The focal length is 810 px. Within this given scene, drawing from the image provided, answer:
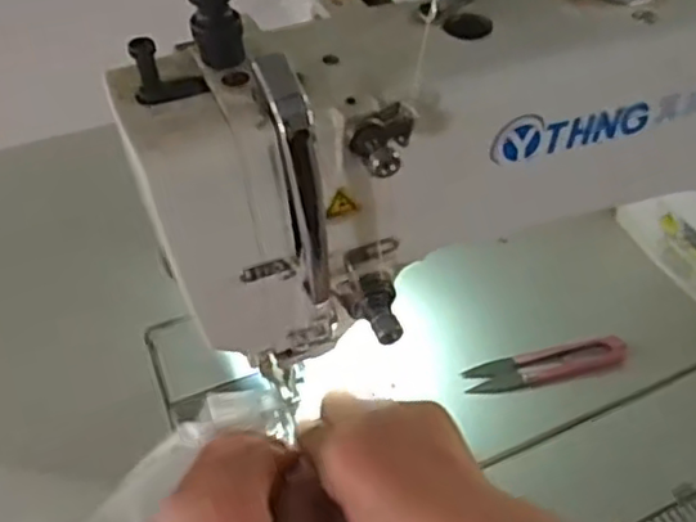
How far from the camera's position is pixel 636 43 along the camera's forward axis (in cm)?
35.9

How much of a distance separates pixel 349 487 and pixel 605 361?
19.4cm

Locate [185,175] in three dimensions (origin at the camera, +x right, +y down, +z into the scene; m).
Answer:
(-0.058, -0.032, 0.314)

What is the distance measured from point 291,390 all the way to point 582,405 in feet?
0.579

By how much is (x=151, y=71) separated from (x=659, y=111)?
226 mm

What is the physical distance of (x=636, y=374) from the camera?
0.487m

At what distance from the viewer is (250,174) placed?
1.035ft

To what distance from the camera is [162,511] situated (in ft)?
1.222

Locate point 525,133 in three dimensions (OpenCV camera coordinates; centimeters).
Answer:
(8.0, -5.7, 35.2)

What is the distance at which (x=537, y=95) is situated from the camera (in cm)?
36.5

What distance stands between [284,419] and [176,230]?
0.183 meters

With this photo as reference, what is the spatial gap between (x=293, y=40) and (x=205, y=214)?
0.087 meters

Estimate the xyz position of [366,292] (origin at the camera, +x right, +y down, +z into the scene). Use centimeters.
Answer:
(1.0, 1.4, 37.6)

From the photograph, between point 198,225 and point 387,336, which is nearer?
point 198,225

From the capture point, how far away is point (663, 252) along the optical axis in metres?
0.523

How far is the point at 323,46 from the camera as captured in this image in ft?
1.136

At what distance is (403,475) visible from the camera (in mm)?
374

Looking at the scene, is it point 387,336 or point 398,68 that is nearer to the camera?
point 398,68

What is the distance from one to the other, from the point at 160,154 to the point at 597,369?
303mm

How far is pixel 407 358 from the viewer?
1.664ft
